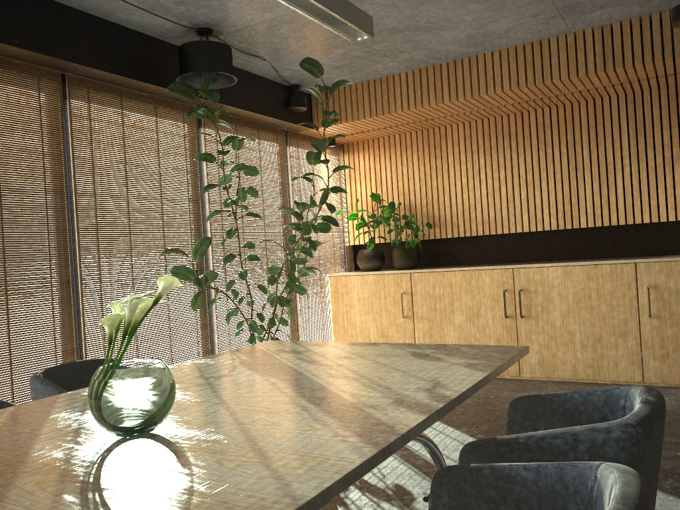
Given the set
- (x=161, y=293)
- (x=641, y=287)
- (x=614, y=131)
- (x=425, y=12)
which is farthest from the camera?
(x=614, y=131)

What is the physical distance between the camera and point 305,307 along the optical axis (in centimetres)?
728

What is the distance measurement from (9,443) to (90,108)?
344cm

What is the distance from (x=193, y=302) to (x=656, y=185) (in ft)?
16.8

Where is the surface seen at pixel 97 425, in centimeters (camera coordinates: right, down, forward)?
(-90, 64, 219)

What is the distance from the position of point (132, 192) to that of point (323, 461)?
158 inches

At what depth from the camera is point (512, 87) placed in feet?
19.5

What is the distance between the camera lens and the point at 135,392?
6.40 ft

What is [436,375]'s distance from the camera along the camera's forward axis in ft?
8.79

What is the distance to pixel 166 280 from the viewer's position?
6.82 ft

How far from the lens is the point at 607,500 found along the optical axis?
1.40 meters

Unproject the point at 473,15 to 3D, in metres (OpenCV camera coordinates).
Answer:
(1.15, -2.07, 5.08)

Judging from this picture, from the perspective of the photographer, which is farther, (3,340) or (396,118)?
(396,118)

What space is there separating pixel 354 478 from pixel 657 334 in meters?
5.26

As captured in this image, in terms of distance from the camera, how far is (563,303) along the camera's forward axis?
6.27 m

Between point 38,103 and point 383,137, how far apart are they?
459cm

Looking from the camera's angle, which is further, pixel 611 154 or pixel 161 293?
pixel 611 154

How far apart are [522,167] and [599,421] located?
201 inches

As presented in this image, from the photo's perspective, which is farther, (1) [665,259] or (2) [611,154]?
(2) [611,154]

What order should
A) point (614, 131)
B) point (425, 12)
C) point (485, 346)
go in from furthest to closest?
1. point (614, 131)
2. point (425, 12)
3. point (485, 346)

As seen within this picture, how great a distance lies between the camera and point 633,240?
6.63 m

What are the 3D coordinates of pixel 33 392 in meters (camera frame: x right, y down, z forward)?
(-1.76, 0.79, 3.39)

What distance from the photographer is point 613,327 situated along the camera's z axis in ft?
19.8
